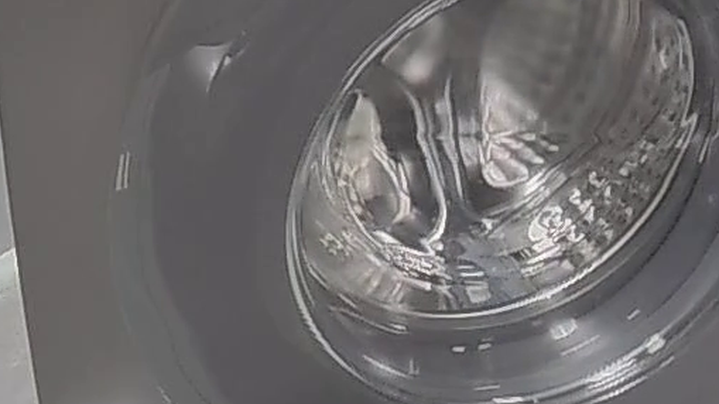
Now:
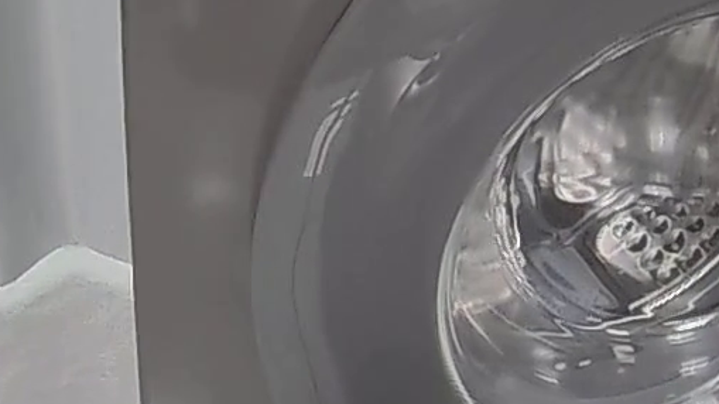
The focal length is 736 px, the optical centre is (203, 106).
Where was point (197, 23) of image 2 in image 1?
[53, 5]
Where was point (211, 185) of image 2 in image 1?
[76, 156]
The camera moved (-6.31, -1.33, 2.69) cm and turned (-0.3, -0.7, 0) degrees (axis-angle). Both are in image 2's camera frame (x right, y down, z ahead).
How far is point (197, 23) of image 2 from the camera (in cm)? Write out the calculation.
Match in image 1: (53, 5)
Lens distortion: small
Corrected for the turn = (53, 5) rotated by (0.3, 0.7, 0) degrees = (62, 1)
Parallax in x = 62 − 197 = -135 px
Pixels from centre = 62 − 203 = -141 px
Depth = (focal length × move right − pixels from centre × move ahead) ÷ parallax = (736 × (-6.31) − (-141) × 2.69) ÷ (-135) = (-4644.16 − (-379.29)) ÷ (-135) = -4264.87 ÷ (-135) = 31.6 cm
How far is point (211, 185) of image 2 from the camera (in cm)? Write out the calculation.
Match in image 1: (76, 156)
Lens distortion: small
Corrected for the turn = (76, 156) rotated by (0.3, 0.7, 0) degrees = (85, 152)
Parallax in x = 85 − 211 = -126 px
Pixels from centre = 85 − 203 = -118 px
Depth = (focal length × move right − pixels from centre × move ahead) ÷ parallax = (736 × (-6.31) − (-118) × 2.69) ÷ (-126) = (-4644.16 − (-317.42)) ÷ (-126) = -4326.74 ÷ (-126) = 34.3 cm
